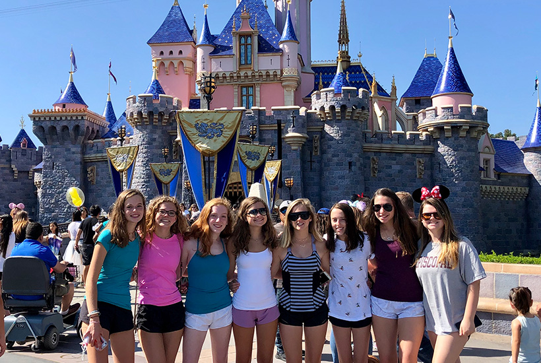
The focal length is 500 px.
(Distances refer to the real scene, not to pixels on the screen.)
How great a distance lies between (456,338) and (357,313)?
63 cm

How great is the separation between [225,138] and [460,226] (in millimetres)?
13162

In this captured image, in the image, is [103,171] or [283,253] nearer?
[283,253]

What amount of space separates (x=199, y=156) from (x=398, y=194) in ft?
16.2

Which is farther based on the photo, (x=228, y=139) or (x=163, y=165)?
(x=163, y=165)

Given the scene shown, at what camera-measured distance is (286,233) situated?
11.5 feet

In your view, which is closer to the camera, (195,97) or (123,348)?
(123,348)

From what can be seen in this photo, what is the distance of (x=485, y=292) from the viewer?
5.73 m

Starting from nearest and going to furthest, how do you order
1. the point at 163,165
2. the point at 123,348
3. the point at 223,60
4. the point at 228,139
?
the point at 123,348
the point at 228,139
the point at 163,165
the point at 223,60

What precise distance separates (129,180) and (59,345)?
9774mm

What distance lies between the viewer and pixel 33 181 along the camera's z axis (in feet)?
85.8

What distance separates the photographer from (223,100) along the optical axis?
21.6 m

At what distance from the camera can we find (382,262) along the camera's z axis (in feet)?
10.9

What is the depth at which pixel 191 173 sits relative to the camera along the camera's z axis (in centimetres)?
846

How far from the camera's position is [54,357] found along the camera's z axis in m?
4.57

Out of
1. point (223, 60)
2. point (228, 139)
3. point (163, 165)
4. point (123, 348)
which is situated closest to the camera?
point (123, 348)

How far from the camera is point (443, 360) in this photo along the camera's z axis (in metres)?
2.94

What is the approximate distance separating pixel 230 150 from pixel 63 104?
18.1 meters

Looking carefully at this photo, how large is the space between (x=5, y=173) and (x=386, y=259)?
87.3 feet

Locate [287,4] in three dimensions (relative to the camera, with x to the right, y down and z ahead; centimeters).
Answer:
(83, -845, 2397)

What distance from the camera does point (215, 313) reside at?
3.26 m

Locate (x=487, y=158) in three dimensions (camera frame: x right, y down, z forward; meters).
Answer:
(9.84, -1.06, 22.75)

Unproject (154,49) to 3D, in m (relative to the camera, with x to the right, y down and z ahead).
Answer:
(-5.55, -6.31, 23.95)
